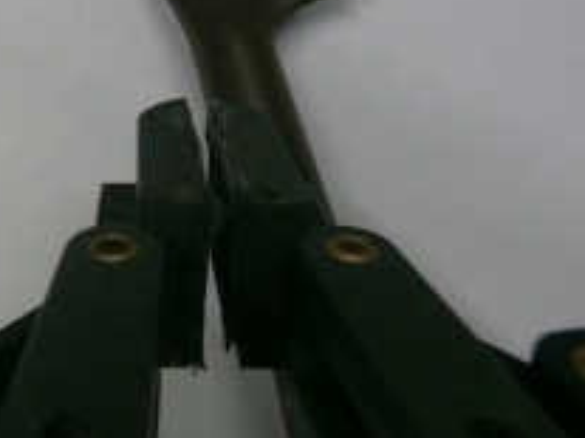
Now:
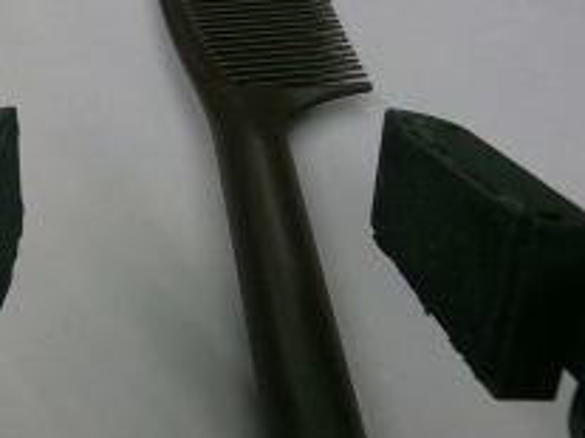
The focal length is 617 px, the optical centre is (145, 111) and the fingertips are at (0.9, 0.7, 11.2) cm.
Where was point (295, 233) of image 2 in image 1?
[288, 139]
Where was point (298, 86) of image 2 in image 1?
out of view
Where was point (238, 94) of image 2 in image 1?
[216, 0]
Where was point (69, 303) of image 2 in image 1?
[46, 240]
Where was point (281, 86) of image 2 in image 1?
out of view
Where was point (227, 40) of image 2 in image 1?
out of view
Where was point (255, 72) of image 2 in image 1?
out of view
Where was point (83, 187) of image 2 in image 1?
[54, 117]
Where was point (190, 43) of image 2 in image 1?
out of view
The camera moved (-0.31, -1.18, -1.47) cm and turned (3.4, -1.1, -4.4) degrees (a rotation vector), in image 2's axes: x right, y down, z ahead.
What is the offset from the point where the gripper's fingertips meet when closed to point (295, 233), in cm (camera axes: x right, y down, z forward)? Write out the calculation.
In image 1: (288, 139)
Lens distortion: small
With the camera's turn undone = (288, 139) rotated by (-3.4, 1.1, 4.4) degrees = (297, 187)
Disparity in y = 187 - 233 = -46 px
Pixels from centre = 187 - 111 = 76 px
Depth = (focal length · move down - pixels from centre · move ahead) / disparity = (617 · (-1.18) - 76 · (-1.47)) / (-46) = (-728.06 - (-111.72)) / (-46) = -616.34 / (-46) = 13.4 cm
Right of the camera = (x - centre x) · depth / focal length = (295 - 145) · 13.4 / 617 = 3.3 cm
Down from the camera = (y - centre y) · depth / focal length = (233 - 111) · 13.4 / 617 = 2.6 cm
Offset = (right, down, depth) - fingertips = (3.3, 2.6, 13.4) - (0.9, 0.7, 11.2) = (2.4, 1.9, 2.2) cm
Between the fingers? no
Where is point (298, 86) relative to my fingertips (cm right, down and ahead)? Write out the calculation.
In image 1: out of view, so can't triangulate
Estimated depth ≈ 16.4 cm
Right of the camera = (x - centre x) · depth / focal length = (298 - 145) · 16.4 / 617 = 4.1 cm
Down from the camera = (y - centre y) · depth / focal length = (86 - 111) · 16.4 / 617 = -0.7 cm
Offset = (right, down, depth) - fingertips = (4.1, -0.7, 16.4) - (0.9, 0.7, 11.2) = (3.2, -1.4, 5.2) cm
Between the fingers? no
